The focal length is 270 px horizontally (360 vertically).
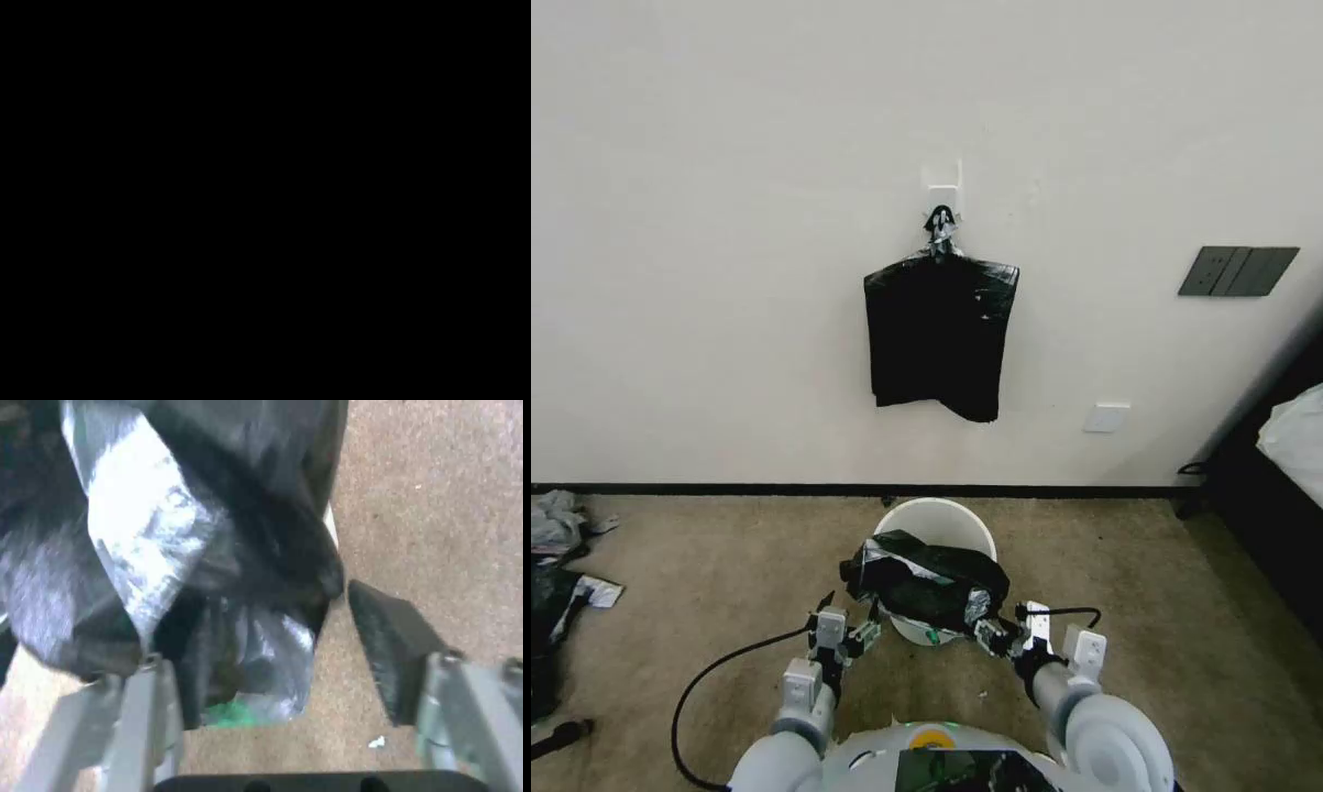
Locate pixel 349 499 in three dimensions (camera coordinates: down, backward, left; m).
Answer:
(-0.106, -0.387, -0.127)

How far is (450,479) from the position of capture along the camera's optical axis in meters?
0.341

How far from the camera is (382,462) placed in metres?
0.378

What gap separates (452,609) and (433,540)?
0.069m

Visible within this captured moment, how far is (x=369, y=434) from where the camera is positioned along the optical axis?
394 millimetres

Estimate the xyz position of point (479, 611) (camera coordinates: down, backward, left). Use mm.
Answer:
(13, -304, -251)

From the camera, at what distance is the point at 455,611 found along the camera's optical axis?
1.029 feet

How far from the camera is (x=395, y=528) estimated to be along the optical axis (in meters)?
0.357

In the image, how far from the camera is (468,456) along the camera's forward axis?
33.8cm

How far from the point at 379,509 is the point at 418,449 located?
0.080 metres

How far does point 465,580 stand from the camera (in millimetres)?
315

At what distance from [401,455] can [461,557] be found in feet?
0.438

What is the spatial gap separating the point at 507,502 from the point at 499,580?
0.074 m

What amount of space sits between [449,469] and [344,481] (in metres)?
0.132

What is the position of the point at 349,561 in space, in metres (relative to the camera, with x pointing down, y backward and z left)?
(-0.036, -0.372, -0.123)

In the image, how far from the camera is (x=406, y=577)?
0.341 metres

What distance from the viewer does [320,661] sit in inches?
14.33

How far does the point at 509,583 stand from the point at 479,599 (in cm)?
3.1
